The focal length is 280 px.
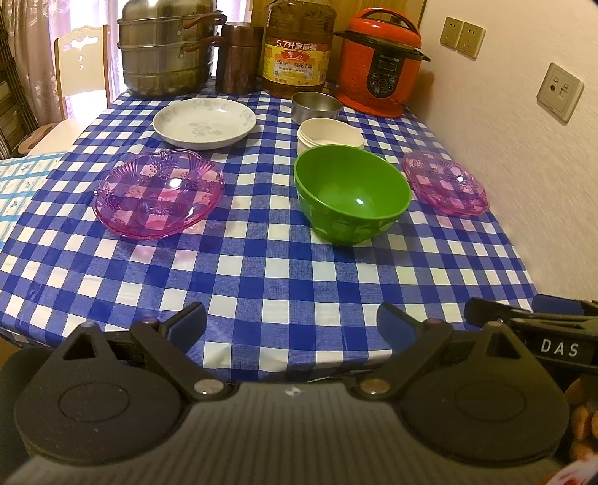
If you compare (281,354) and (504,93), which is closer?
(281,354)

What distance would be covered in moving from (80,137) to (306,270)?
558mm

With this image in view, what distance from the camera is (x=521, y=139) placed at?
0.389 m

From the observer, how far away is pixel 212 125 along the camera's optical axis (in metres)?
0.518

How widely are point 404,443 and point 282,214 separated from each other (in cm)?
35.6

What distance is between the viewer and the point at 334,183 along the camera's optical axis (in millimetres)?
399

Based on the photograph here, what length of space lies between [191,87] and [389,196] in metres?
0.588

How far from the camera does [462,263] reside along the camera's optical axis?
1.235 ft

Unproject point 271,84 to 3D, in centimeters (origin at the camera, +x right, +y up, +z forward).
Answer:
(-7.0, 40.6, 64.7)

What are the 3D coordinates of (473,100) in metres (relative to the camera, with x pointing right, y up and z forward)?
(0.410, 0.326, 0.506)

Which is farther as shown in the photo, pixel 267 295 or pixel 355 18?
pixel 355 18

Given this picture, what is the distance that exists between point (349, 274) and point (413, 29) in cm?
65.3

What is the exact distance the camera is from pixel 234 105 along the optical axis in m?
0.549

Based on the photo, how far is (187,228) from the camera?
338mm

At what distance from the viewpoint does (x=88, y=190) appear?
1.158 feet

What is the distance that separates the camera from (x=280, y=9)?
490 mm

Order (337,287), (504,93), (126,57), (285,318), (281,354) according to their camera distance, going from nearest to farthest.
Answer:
(281,354) → (285,318) → (337,287) → (504,93) → (126,57)

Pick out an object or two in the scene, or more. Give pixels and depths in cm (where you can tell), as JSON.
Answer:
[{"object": "red pressure cooker", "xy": [380, 65], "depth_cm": 55.8}, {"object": "white flowered plate", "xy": [205, 122], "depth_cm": 52.4}, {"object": "chair", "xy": [83, 68], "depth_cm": 96.5}, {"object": "large oil bottle", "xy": [298, 46], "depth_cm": 54.6}, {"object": "small steel bowl", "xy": [316, 107]}, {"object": "steel steamer pot", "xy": [167, 49], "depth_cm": 49.5}]
